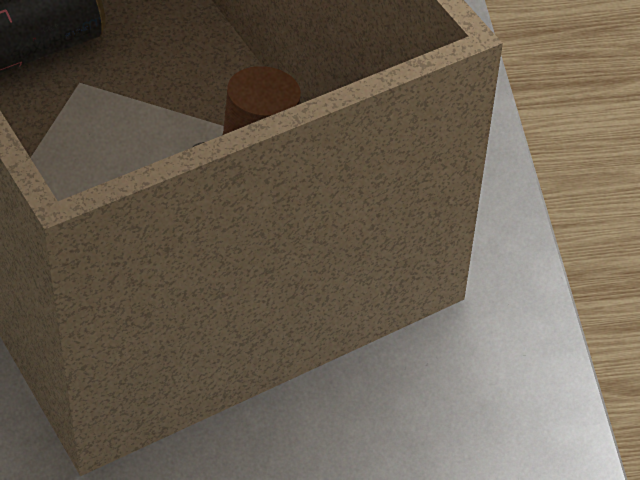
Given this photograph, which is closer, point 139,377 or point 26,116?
point 139,377

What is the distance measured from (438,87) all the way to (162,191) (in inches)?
6.30

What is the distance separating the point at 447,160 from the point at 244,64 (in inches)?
10.94

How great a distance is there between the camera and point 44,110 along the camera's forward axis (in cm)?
118.2

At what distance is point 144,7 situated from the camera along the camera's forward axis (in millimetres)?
1247

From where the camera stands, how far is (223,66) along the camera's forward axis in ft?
3.98

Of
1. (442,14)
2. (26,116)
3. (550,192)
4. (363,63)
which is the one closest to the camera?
(442,14)

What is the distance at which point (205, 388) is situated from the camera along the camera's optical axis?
1.01m

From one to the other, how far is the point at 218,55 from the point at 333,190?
1.007 feet

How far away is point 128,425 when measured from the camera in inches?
39.24

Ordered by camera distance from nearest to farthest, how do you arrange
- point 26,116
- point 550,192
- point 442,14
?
point 442,14 < point 26,116 < point 550,192

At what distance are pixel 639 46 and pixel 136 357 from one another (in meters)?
1.30

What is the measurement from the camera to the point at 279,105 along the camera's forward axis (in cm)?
104.2

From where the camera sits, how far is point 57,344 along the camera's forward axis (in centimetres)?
91.8

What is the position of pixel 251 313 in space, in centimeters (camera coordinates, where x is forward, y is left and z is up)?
(98.2, 3.8, -4.1)

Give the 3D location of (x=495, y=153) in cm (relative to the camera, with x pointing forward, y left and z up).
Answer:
(117.3, -11.6, 5.7)

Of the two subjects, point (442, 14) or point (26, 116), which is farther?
point (26, 116)

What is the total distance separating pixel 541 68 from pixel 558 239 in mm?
260

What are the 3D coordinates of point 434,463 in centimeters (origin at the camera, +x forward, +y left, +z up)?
(102.0, -6.6, -12.8)

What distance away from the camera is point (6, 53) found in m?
1.17

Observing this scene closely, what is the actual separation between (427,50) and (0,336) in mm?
312

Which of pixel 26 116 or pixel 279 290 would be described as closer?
pixel 279 290

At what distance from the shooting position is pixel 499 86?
1.21 metres
